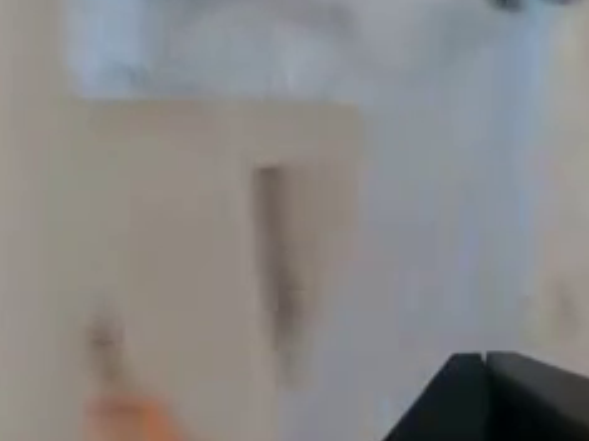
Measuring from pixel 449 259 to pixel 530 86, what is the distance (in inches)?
3.04

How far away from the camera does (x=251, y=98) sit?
290mm

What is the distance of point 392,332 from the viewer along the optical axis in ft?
0.870

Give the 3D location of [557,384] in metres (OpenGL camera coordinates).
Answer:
(0.030, -0.019, -0.089)

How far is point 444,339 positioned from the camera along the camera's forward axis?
0.265 metres

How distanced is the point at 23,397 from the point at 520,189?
0.176m

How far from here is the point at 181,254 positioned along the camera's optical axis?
270 millimetres

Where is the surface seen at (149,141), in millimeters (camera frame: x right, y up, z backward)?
(-47, 26, -282)

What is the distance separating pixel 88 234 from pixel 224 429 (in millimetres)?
76

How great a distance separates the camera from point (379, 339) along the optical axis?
264mm

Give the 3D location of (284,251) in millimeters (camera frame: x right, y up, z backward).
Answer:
(-2, -11, -272)

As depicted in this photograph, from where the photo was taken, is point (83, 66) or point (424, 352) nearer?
point (424, 352)

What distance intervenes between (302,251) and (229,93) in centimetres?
6.2

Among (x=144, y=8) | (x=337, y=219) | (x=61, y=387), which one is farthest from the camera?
(x=144, y=8)

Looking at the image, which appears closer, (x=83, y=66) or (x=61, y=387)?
(x=61, y=387)

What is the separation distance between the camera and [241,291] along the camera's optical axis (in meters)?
0.267

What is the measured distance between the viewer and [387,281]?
27.1cm

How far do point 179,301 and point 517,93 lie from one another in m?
0.144

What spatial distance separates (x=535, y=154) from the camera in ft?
0.952

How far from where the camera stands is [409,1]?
12.10 inches

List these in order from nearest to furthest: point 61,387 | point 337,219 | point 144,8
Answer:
point 61,387 → point 337,219 → point 144,8

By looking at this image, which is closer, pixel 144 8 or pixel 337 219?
pixel 337 219

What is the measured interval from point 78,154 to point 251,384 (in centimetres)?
9.5
